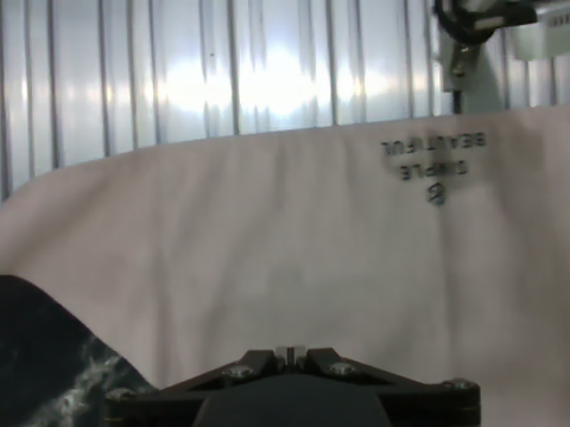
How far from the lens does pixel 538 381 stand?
1.386 ft

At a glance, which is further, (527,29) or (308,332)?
(308,332)

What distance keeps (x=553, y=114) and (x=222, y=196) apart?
0.28 meters

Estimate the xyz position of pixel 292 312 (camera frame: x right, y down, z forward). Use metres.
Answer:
(0.006, 0.078, 0.421)

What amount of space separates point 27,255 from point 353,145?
0.26 metres

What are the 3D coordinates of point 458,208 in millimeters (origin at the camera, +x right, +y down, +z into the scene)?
(139, -4, 425)

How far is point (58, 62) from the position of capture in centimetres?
42.8

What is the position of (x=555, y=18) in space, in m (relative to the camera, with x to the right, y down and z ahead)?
(0.122, -0.088, 0.239)

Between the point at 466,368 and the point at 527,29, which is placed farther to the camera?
the point at 466,368

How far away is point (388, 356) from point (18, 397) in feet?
0.94

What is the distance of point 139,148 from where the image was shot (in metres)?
0.41

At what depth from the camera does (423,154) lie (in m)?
0.43

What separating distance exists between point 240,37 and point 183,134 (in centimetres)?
9.1

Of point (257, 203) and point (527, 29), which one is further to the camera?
point (257, 203)

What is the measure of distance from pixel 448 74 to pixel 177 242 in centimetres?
25.4

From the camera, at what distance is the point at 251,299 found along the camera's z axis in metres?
0.42

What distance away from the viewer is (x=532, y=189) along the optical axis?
428 mm

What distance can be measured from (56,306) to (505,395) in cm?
35.6

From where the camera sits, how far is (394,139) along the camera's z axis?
0.43 m

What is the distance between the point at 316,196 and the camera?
425 mm

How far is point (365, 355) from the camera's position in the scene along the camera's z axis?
418mm
